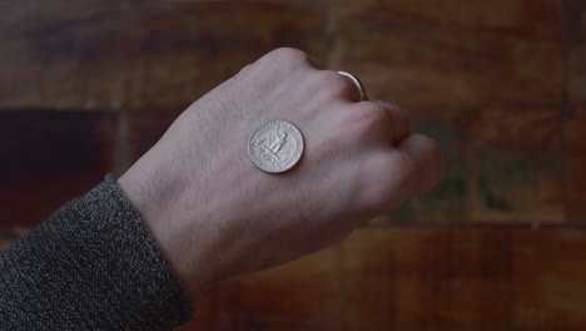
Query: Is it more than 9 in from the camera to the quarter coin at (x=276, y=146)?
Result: yes
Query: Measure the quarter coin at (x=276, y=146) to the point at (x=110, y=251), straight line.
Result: 8.4 cm
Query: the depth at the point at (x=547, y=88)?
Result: 58.0 cm
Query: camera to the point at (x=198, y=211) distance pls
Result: 40.9 cm
